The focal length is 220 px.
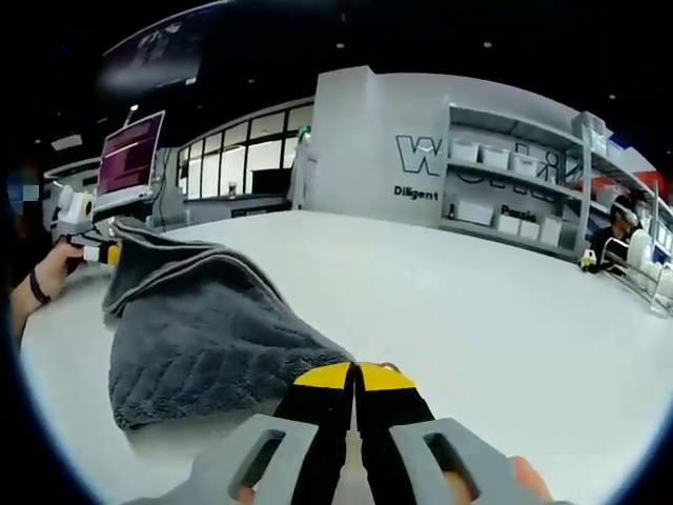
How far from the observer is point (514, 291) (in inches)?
12.13

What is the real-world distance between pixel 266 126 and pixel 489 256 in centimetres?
460.0

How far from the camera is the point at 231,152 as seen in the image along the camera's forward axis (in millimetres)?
4118

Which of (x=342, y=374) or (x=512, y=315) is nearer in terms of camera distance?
(x=342, y=374)

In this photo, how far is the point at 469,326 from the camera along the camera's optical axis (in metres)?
0.212

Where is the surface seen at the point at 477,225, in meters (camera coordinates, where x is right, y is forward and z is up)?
(1.215, 1.842, 0.357)

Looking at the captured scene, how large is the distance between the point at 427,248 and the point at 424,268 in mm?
164

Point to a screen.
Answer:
[131,158]

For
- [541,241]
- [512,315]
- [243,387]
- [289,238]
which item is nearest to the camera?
[243,387]

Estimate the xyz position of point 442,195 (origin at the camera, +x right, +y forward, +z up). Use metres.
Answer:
(0.806, 1.759, 0.593)

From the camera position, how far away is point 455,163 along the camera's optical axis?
1736 mm

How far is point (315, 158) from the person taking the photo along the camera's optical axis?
264.8 cm

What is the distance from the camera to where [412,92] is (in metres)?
2.083

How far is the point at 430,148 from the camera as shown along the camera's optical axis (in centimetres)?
224.9

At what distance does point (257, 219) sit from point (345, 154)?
213.8 cm

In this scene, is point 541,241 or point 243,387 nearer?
point 243,387

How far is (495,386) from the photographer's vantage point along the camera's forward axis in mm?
126

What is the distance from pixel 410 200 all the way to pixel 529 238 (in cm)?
144.8
